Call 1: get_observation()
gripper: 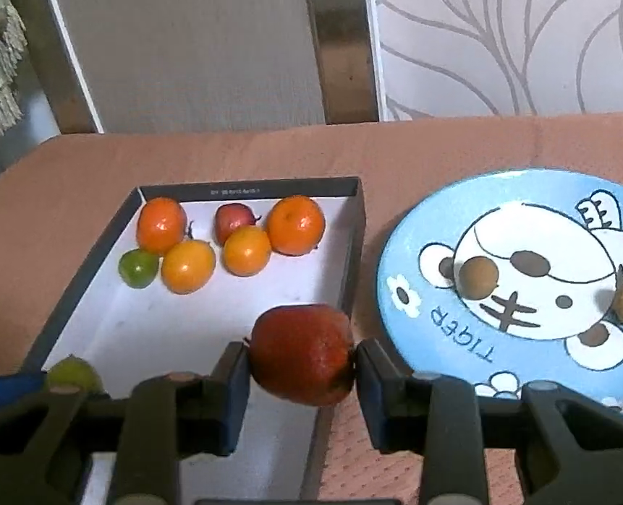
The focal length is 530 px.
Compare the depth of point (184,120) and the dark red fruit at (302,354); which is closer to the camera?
The dark red fruit at (302,354)

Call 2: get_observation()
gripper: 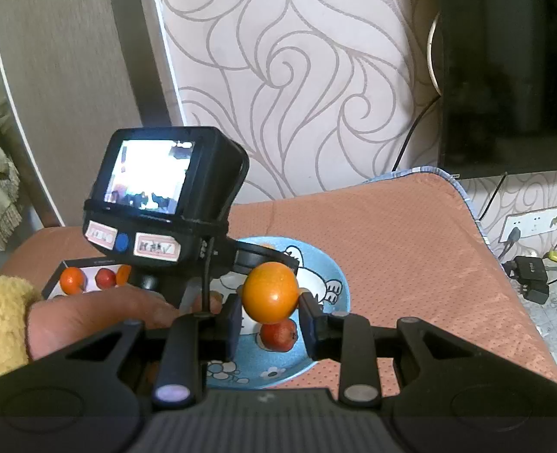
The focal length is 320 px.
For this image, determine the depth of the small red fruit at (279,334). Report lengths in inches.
Approximately 11.0 inches

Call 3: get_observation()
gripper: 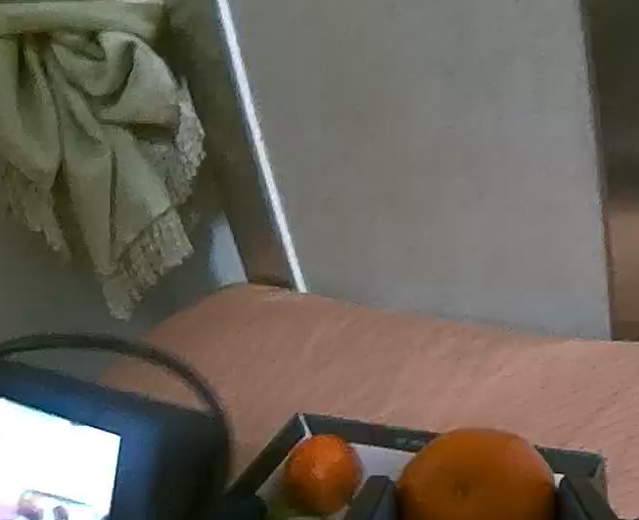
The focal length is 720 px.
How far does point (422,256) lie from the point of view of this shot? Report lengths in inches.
Approximately 22.3 inches

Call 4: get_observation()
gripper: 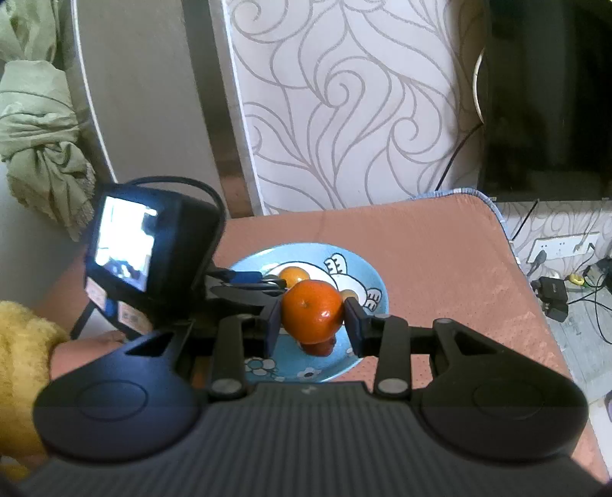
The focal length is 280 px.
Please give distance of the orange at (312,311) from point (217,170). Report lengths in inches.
Approximately 18.6 inches

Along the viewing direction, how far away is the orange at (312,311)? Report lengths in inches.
Approximately 5.0 inches

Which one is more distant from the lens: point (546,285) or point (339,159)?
Point (546,285)

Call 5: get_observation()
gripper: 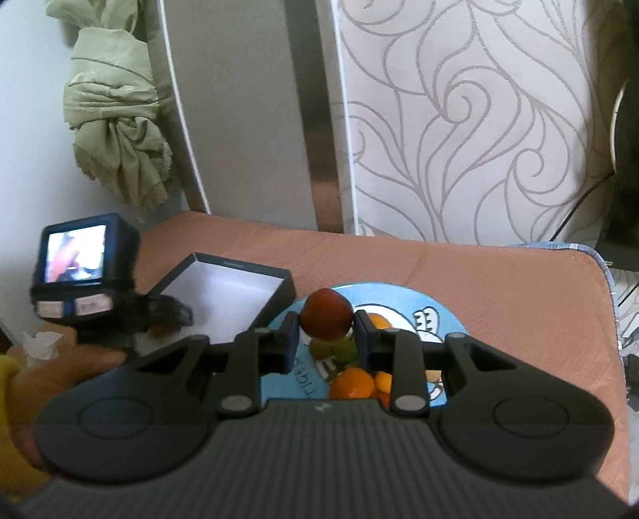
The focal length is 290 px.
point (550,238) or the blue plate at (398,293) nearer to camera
The blue plate at (398,293)

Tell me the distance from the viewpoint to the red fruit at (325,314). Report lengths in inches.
Approximately 5.1 inches

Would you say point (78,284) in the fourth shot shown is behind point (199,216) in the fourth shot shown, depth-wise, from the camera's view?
Yes

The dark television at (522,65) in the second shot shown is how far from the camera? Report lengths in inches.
Approximately 15.7 inches

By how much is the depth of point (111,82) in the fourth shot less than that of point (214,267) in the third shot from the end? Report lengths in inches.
14.3 inches

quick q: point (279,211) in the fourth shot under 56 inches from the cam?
Yes

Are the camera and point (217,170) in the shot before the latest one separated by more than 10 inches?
Yes

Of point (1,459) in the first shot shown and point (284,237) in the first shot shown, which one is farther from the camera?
Point (284,237) in the first shot shown

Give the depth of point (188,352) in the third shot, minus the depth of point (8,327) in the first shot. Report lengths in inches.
8.9 inches

